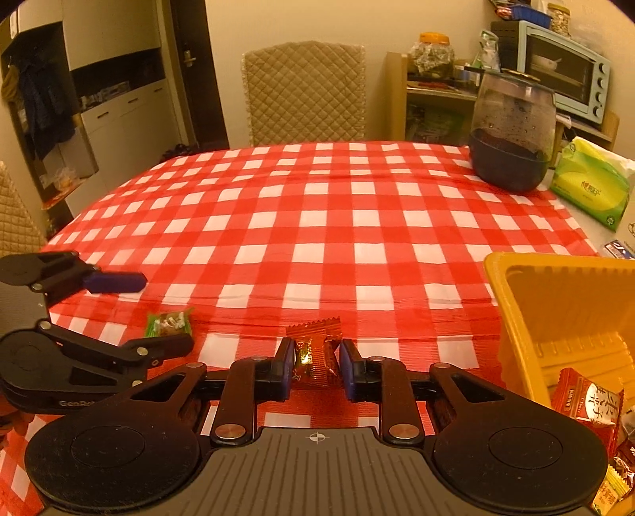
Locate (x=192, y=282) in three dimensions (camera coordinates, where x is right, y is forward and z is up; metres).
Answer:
(-0.111, 0.250, -0.007)

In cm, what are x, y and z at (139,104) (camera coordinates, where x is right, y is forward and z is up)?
(-152.7, 192.1, 146.8)

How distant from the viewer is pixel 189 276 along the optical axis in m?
0.255

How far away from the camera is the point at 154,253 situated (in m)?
0.288

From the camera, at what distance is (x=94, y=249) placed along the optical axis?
12.22 inches

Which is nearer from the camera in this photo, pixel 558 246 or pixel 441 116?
pixel 558 246

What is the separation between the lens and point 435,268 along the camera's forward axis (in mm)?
239

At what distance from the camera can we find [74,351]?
11.5 centimetres

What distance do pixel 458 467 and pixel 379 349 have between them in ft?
0.485

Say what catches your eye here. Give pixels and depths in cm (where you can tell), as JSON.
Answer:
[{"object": "quilted chair", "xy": [304, 91], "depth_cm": 88.5}, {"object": "checked cloth", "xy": [318, 222], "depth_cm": 30.0}, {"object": "yellow bin", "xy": [556, 302], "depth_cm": 15.4}, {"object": "red candy", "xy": [316, 355], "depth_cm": 13.1}, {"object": "dark glass jar", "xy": [512, 135]}, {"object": "green tissue pack", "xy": [591, 185]}]

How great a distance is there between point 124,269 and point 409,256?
0.288m

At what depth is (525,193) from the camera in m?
0.328

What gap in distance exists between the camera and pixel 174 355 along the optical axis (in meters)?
0.174

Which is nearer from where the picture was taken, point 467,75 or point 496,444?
point 496,444

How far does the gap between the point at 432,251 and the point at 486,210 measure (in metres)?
0.117

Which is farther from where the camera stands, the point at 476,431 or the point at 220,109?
the point at 220,109

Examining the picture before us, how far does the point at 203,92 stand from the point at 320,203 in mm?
2975

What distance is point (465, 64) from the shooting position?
2.743ft
